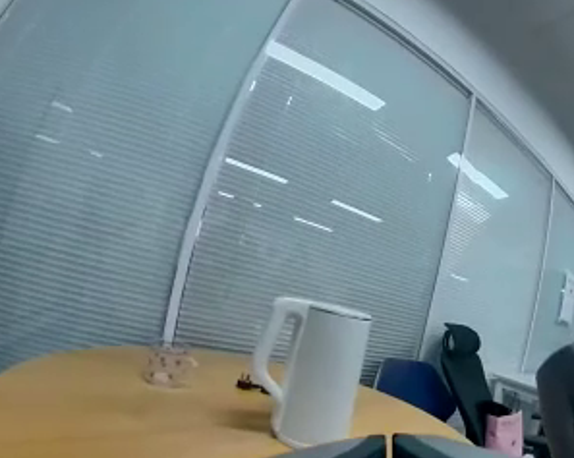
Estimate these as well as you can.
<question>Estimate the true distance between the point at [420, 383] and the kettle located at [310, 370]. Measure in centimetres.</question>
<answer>Roughly 92.5cm in a straight line.</answer>
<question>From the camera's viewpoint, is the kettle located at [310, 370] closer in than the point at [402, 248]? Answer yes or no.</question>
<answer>Yes.</answer>
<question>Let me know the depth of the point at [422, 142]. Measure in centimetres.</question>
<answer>It's 135.1cm away.</answer>
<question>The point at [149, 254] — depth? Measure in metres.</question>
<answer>Somewhere near 0.982m.</answer>
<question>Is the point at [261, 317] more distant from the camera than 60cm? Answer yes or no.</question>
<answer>Yes.</answer>
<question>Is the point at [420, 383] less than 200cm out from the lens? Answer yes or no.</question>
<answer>Yes.</answer>
